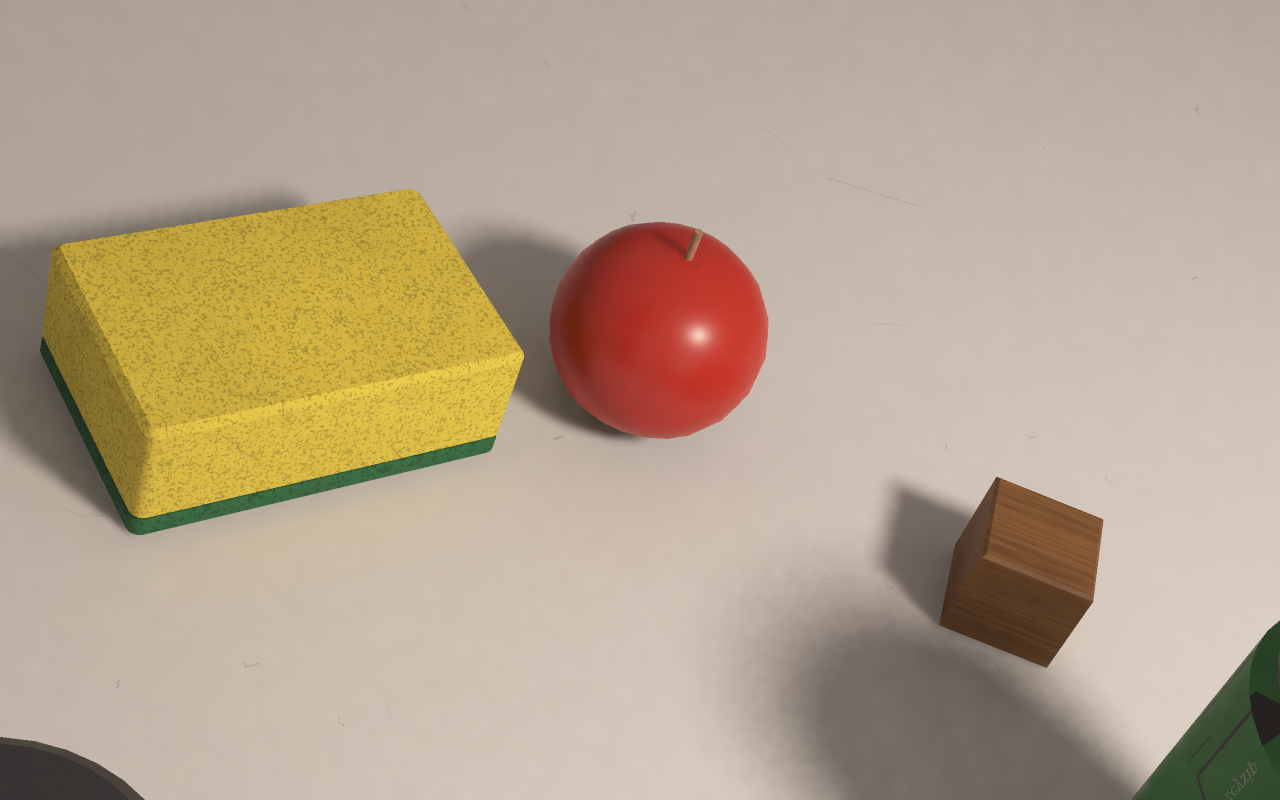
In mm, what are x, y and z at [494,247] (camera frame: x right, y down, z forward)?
(-46, -48, 669)

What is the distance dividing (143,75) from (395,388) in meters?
0.182

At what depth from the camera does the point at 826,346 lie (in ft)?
2.237

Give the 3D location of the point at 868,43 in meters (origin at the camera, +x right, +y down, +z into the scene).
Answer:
(0.088, -0.137, 0.810)

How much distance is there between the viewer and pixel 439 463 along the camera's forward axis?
59.8 centimetres

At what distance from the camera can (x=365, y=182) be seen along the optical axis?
2.208ft

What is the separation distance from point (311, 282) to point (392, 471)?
0.058 m

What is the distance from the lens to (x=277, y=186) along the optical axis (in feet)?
2.166

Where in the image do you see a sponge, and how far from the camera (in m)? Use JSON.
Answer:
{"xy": [274, 355], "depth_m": 0.554}

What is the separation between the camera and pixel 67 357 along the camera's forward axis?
1.853ft

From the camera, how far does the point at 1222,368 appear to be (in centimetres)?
73.3

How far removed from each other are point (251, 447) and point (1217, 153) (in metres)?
0.445

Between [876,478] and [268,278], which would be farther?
[876,478]

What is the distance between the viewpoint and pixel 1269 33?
0.904 metres

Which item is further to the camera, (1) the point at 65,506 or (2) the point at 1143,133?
(2) the point at 1143,133

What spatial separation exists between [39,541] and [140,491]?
1.18 inches

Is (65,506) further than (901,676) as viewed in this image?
No

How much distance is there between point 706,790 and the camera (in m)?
0.548
